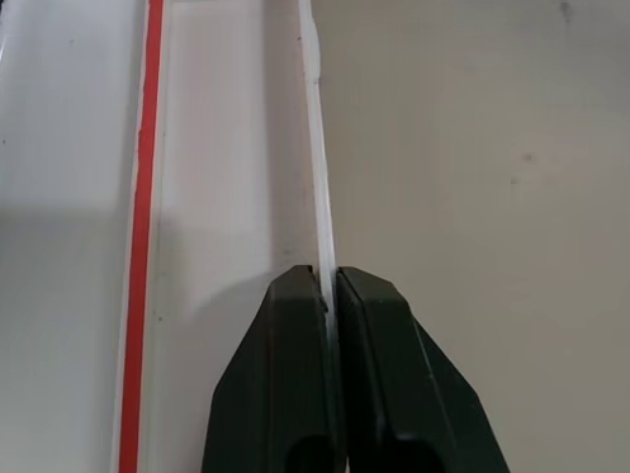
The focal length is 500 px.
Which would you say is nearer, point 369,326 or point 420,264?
point 369,326

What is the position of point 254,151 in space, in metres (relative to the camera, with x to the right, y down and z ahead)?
(-0.015, -0.021, 0.122)

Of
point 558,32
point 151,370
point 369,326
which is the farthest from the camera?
point 558,32

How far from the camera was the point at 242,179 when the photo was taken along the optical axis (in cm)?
11.9

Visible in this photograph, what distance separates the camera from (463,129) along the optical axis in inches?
4.70

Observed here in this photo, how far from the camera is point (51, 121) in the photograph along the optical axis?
0.383 feet

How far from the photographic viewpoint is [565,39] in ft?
0.423

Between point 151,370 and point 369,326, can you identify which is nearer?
point 369,326

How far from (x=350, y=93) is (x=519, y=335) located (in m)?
0.065

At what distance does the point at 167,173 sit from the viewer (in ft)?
0.387

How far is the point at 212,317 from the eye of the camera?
10.4cm

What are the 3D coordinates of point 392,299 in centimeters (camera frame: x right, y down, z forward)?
(1.4, 1.2, 9.2)

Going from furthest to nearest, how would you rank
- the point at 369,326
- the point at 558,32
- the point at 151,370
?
the point at 558,32, the point at 151,370, the point at 369,326

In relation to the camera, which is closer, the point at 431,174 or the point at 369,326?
the point at 369,326

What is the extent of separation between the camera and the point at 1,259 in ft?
0.334

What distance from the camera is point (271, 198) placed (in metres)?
0.116

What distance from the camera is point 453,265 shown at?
10.4cm

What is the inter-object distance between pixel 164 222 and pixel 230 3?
68 millimetres

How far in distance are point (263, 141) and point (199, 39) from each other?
0.120 feet

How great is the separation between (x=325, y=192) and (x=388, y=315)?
30 millimetres

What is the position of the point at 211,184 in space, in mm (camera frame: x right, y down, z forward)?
(-25, -12, 118)

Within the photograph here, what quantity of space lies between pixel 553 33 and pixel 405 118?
0.155ft

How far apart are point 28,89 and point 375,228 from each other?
0.297 ft
